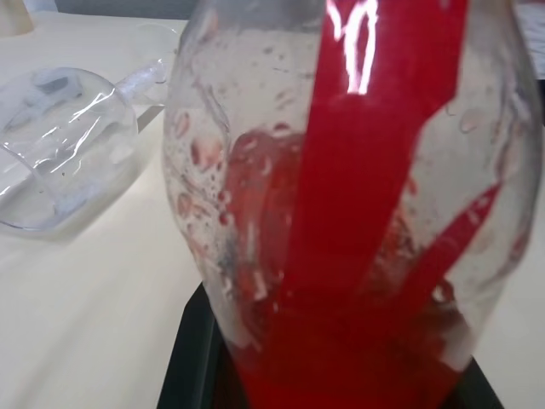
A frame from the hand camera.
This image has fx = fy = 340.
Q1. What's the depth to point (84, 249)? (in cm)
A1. 17.6 centimeters

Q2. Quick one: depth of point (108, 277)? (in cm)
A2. 16.2 centimeters

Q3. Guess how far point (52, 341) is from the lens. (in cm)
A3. 13.7 centimeters

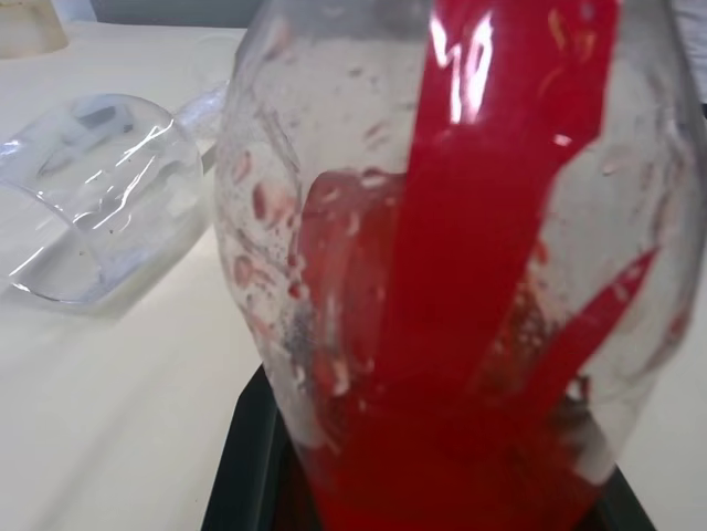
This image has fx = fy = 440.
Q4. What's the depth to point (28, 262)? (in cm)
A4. 20.7 centimeters

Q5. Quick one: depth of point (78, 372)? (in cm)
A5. 16.0 centimeters

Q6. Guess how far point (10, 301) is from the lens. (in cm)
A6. 19.0 centimeters

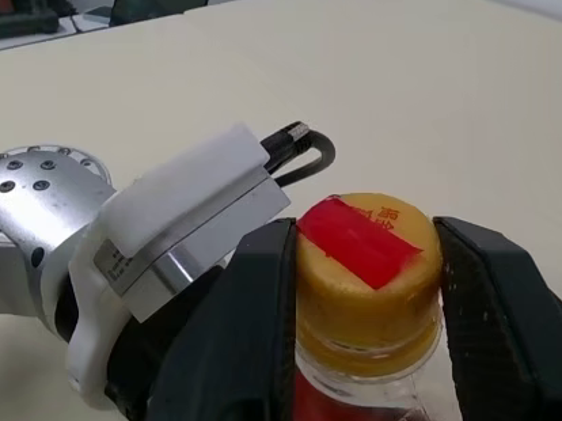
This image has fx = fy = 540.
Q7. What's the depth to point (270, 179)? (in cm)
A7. 13.7 centimeters

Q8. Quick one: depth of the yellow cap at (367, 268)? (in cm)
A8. 8.7 centimeters

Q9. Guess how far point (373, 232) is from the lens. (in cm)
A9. 9.2 centimeters

